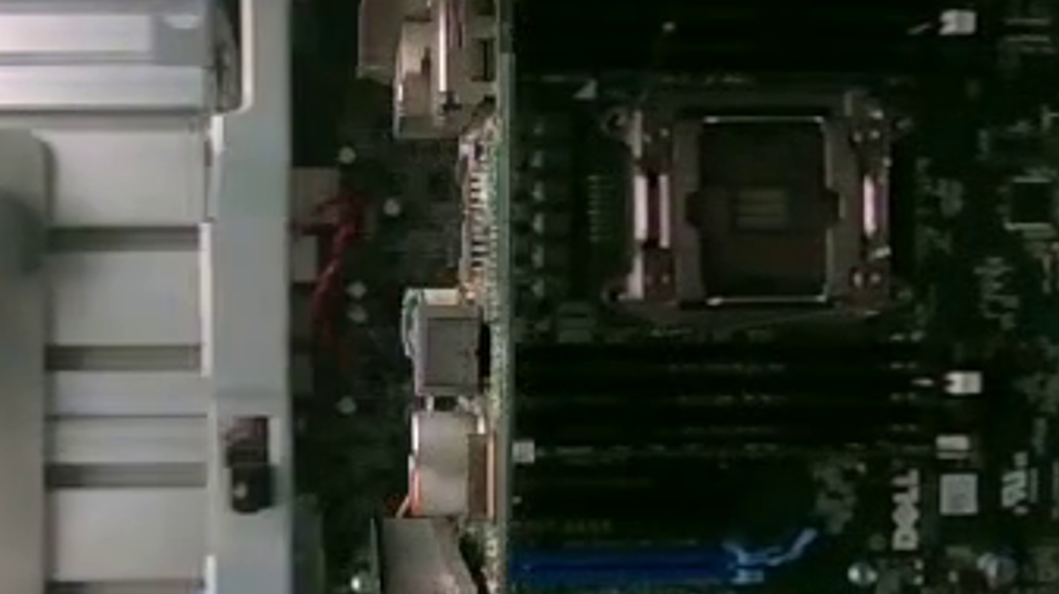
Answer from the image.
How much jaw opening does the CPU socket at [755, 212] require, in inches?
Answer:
Something like 3.3in.
